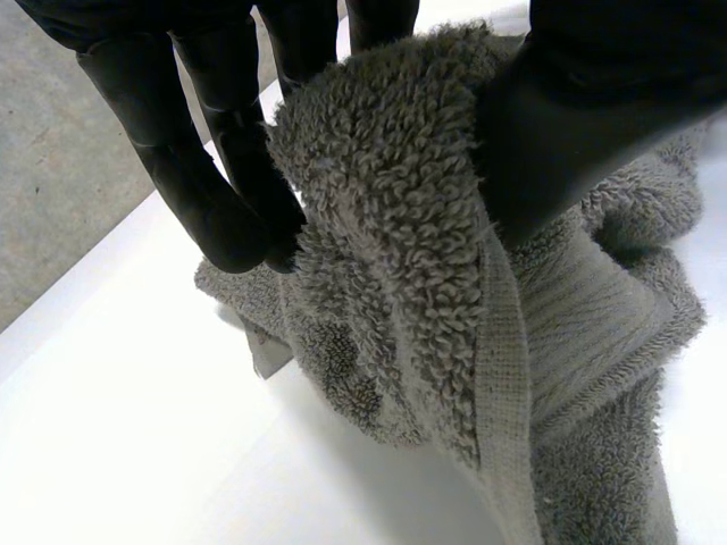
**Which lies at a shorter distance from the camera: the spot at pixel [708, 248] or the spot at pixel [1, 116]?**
spot at pixel [708, 248]

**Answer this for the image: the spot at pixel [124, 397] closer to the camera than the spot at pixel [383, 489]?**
No.

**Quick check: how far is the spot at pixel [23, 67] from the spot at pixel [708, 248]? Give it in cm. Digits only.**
74.2

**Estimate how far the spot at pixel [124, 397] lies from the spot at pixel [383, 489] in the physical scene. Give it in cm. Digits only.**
26.5

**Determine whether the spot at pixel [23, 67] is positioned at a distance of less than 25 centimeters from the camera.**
No.

